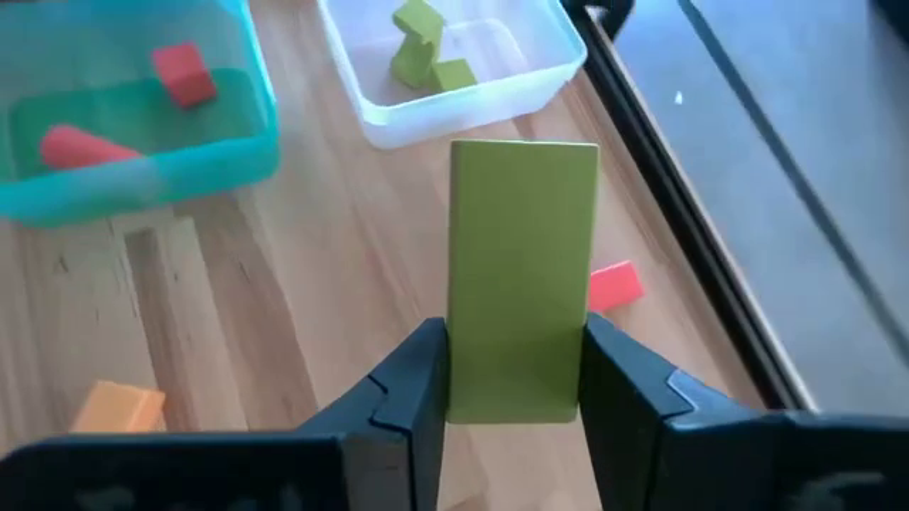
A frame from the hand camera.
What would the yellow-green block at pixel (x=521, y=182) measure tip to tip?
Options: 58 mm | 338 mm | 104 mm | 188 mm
58 mm
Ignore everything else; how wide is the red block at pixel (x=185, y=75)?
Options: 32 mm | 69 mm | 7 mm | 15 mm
32 mm
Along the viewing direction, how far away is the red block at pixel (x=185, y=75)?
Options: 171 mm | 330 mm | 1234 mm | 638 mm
330 mm
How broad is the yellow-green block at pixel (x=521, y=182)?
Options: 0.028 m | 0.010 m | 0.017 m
0.028 m
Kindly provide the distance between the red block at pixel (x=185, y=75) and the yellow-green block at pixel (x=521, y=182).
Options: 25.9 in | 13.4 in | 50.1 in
13.4 in
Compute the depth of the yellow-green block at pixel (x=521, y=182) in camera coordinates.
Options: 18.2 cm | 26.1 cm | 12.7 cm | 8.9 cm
8.9 cm
